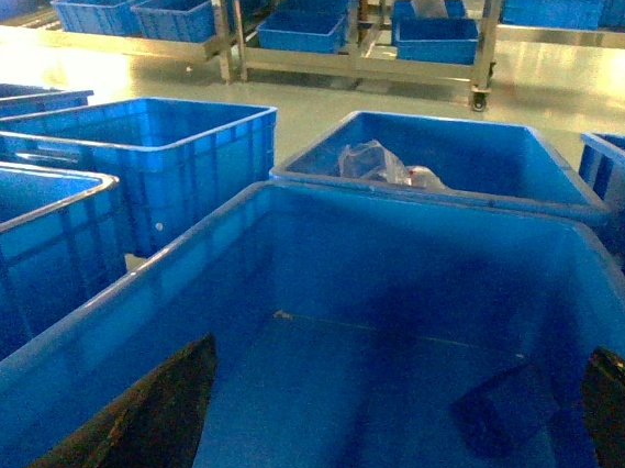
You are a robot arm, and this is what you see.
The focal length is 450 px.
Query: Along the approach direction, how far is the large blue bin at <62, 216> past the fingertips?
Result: Estimated 27.8 centimeters.
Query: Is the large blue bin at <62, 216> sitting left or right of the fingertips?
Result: Left, I think.
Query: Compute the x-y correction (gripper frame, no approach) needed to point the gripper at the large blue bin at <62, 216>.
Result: Move 26.7 centimeters left and 9.1 centimeters down.
